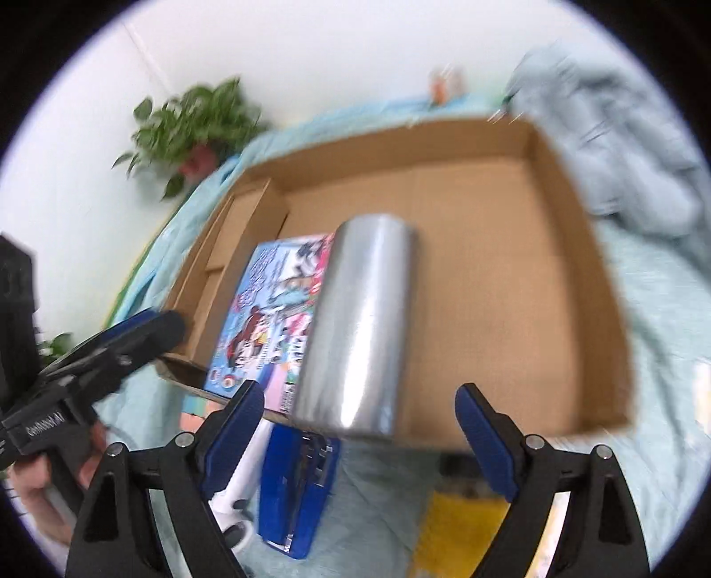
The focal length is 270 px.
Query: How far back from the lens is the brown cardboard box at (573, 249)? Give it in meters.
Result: Estimated at 0.184 m.
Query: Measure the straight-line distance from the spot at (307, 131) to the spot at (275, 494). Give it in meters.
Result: It comes to 0.794 m.
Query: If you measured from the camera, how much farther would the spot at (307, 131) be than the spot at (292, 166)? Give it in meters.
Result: My estimate is 0.244 m.
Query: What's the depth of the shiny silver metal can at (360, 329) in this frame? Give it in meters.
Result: Close to 0.170 m.
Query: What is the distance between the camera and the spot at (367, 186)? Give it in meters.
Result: I'd say 0.387 m.
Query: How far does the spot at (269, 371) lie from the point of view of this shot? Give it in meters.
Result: That's 0.224 m.
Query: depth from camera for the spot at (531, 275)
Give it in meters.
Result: That's 0.225 m.
